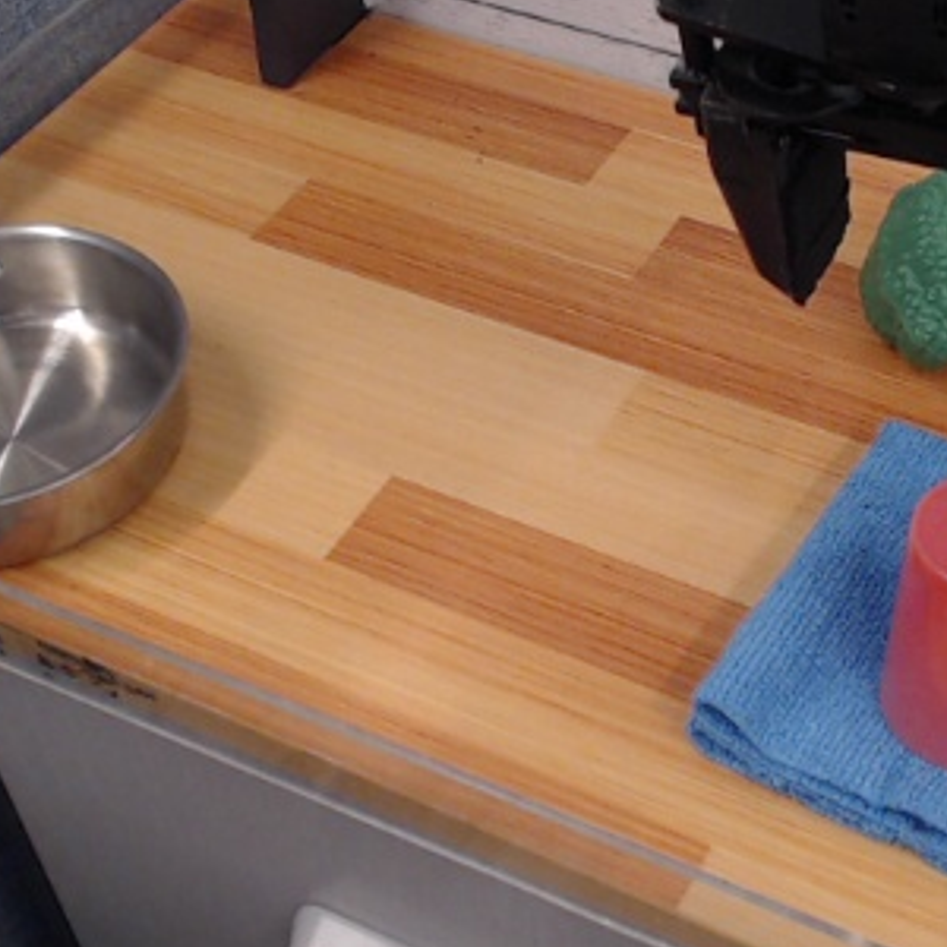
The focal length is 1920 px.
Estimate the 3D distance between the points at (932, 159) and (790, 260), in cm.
4.0
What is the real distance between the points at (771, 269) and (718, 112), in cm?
4.2
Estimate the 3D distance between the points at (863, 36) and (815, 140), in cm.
3.7
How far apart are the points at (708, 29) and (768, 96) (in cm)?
1.8
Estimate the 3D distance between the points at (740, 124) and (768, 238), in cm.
3.0
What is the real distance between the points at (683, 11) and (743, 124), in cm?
2.3
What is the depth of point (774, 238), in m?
0.376
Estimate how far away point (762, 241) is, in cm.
37.9
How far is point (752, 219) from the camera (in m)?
0.374
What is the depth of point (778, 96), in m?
0.359
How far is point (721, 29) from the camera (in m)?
0.347
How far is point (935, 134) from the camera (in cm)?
34.7
